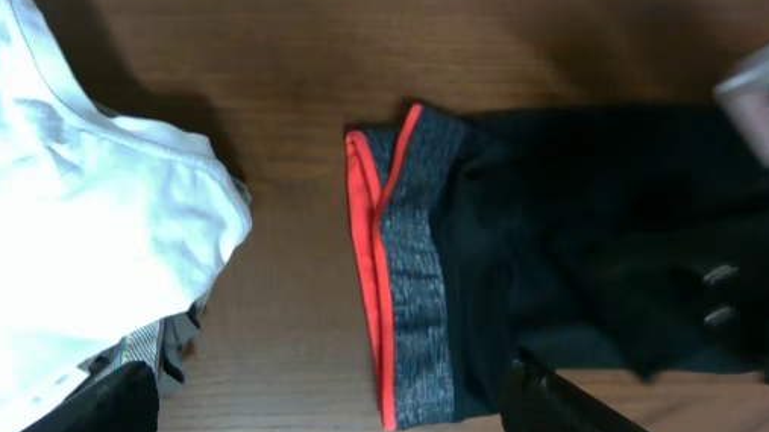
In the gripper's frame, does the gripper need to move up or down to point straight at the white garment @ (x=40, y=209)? down
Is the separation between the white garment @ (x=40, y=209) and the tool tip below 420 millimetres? yes
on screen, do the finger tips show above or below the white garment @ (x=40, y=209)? below
